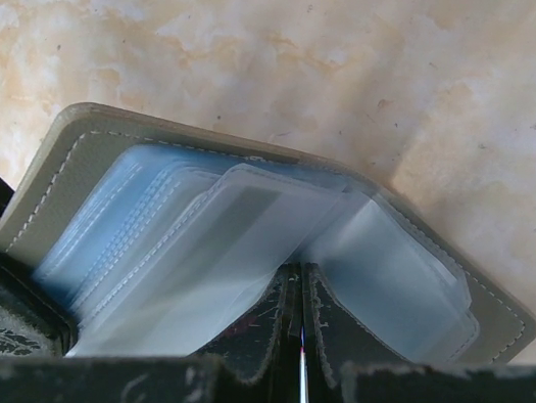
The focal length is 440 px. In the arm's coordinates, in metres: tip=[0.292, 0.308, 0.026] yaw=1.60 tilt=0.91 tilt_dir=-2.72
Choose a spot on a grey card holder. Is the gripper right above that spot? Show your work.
Grey card holder: pixel (94, 136)
Spot straight below the gripper: (300, 272)
Offset right in the picture: about -0.001 m
Offset up in the picture: about 0.037 m
Picture right, in the arm's axes = (cos(yaw), sin(yaw)) = (cos(1.60), sin(1.60)) = (-0.029, 1.000)
Picture up, in the arm's axes = (-sin(yaw), cos(yaw)) = (-1.000, -0.029)
Move = offset right * picture right + offset up * picture up = -0.001 * (-0.029, 1.000) + 0.037 * (-1.000, -0.029) = (-0.037, -0.002) m
Goal = tip + move = (0.292, 0.308) + (-0.037, -0.002) = (0.255, 0.306) m
Length of the move = sqrt((-0.037)^2 + (-0.002)^2) = 0.037 m
Lined up (within 0.02 m)? 0.037 >= 0.02, so no
